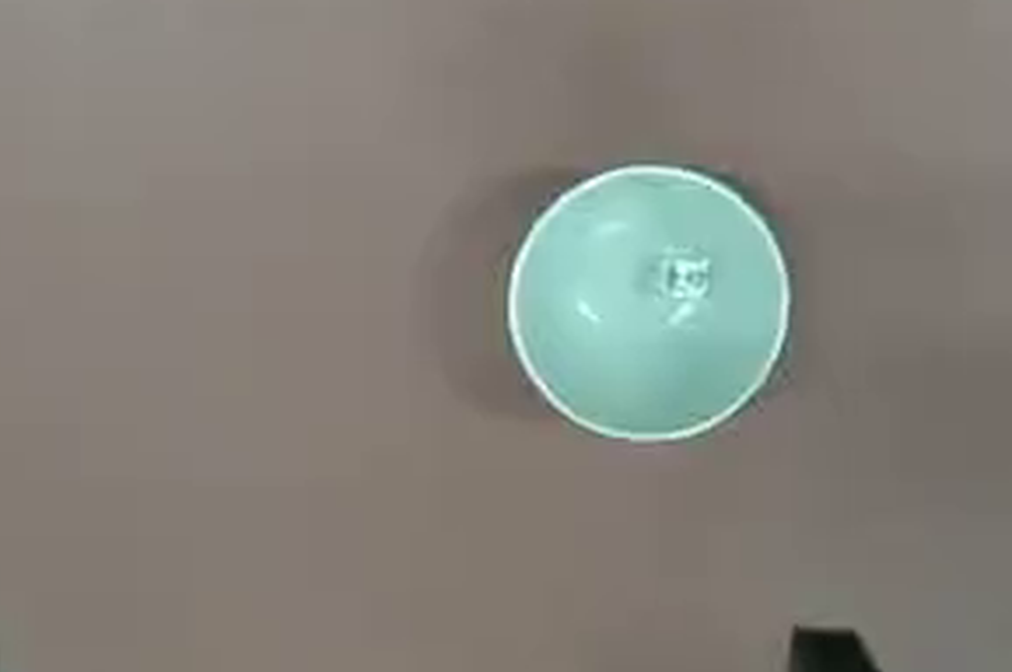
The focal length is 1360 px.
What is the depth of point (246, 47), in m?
0.63
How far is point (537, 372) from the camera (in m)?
0.60
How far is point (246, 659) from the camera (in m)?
0.66
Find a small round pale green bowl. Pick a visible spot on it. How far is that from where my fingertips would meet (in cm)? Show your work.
Where the fingertips would meet: at (396, 652), depth: about 15.6 cm
Small round pale green bowl: at (653, 278), depth: about 62.8 cm
Forward = object depth - fingertip depth = 62.8 - 15.6 = 47.2 cm
Right of the fingertips: about 9.3 cm
Down from the fingertips: about -2.0 cm
Straight-line distance = sqrt(forward^2 + right^2 + down^2) = sqrt(47.2^2 + 9.3^2 + (-2.0)^2) = 48.1 cm
